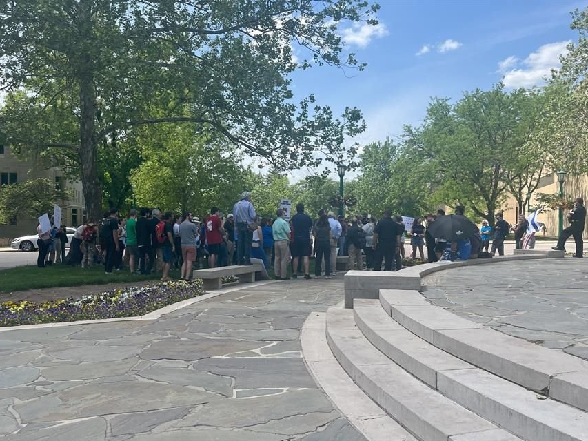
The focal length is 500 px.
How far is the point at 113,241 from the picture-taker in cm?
1350

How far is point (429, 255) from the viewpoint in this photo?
14.9 meters

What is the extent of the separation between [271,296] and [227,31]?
997 cm

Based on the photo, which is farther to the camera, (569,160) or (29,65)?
(569,160)

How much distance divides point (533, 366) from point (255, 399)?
2.20m

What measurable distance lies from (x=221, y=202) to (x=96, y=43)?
26.1 metres

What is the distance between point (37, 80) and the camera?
17.5 meters

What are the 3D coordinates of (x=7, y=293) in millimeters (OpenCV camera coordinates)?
(-6096, 1550, 10658)

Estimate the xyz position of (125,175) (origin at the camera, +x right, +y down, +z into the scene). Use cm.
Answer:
(-1332, -358, 3965)

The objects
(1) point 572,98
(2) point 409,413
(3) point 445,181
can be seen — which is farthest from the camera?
(3) point 445,181

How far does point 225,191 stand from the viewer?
38881 millimetres

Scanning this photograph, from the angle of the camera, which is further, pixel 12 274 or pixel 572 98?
pixel 572 98

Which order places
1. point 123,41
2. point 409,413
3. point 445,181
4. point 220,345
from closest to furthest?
point 409,413 < point 220,345 < point 123,41 < point 445,181

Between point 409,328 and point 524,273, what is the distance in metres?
6.27

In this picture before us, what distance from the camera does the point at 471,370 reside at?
13.0ft

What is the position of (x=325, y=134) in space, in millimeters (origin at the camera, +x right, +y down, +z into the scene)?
(1020, -2823, 16505)

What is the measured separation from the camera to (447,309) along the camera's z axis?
6.25 meters

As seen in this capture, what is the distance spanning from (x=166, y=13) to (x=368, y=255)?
9409 mm

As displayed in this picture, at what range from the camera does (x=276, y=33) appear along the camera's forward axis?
16638mm

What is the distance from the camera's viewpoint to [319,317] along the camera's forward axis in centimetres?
767

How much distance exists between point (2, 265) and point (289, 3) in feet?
49.1

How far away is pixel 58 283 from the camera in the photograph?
38.1ft
